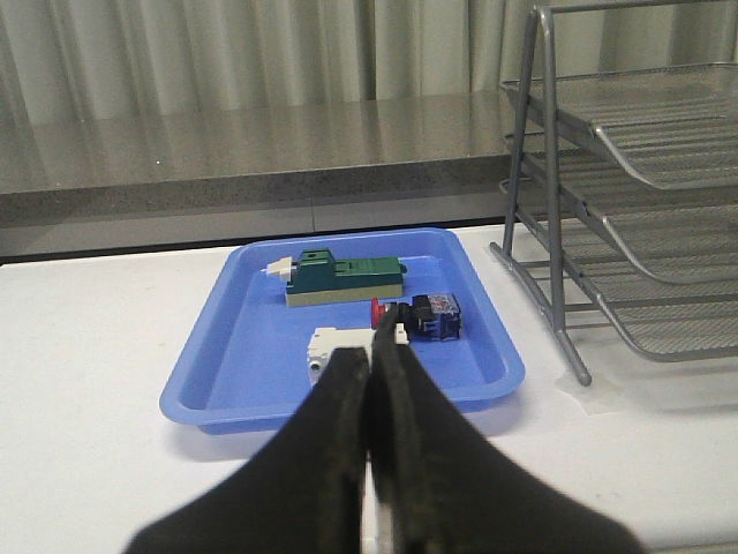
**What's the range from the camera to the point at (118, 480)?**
370 millimeters

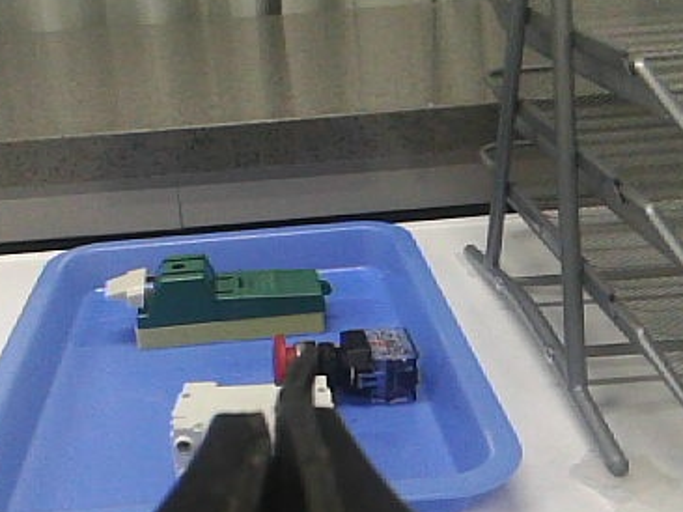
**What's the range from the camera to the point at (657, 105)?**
392 millimeters

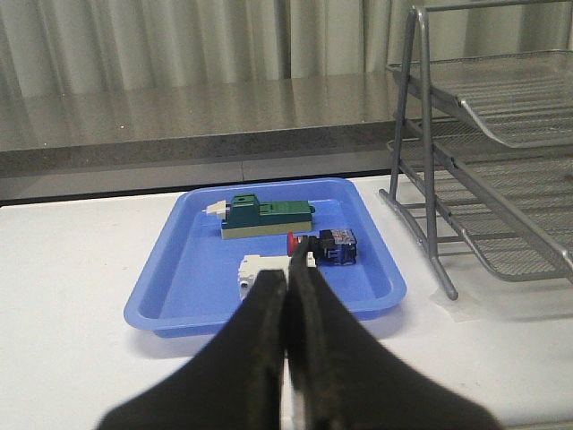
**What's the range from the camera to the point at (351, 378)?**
65 millimeters

